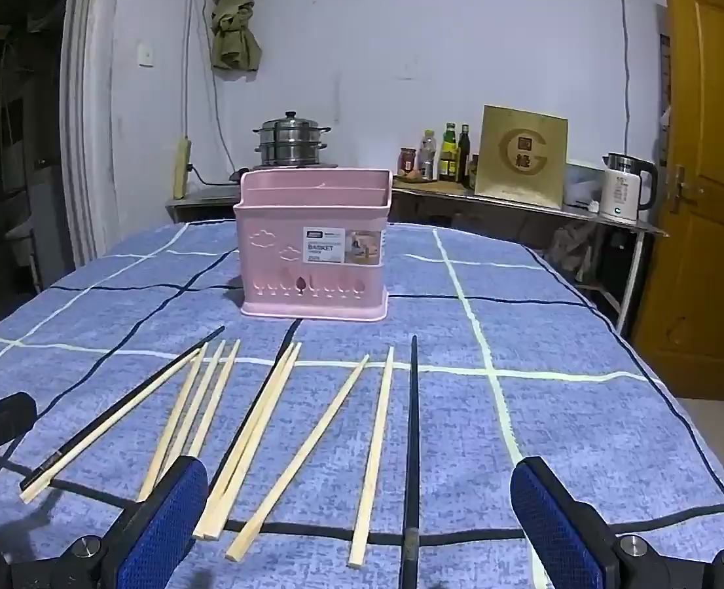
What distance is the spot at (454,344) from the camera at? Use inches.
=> Approximately 13.4 in
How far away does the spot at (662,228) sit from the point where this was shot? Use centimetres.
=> Approximately 118.5 cm
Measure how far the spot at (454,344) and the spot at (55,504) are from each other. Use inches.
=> Approximately 12.7 in
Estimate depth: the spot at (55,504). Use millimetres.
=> Approximately 156 mm
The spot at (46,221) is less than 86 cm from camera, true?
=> No
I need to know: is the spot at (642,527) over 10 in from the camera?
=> No
